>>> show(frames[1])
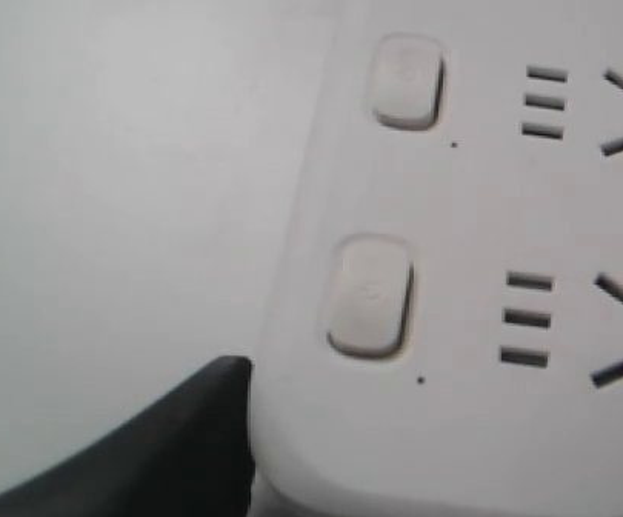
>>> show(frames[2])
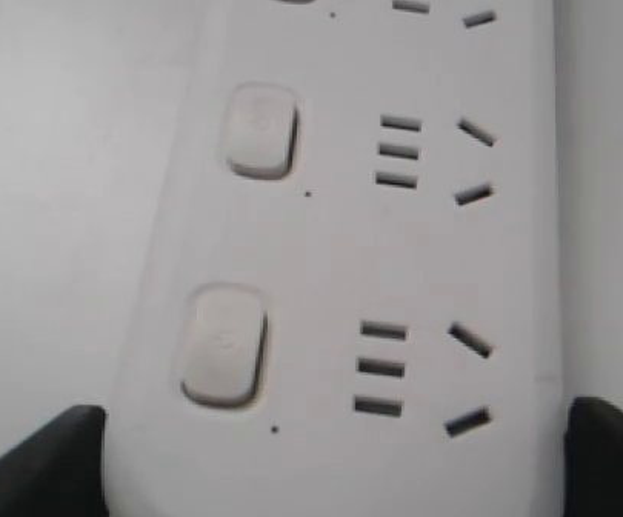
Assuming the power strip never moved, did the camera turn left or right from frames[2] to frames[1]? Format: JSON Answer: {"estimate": "left"}
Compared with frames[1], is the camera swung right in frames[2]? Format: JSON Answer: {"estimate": "yes"}
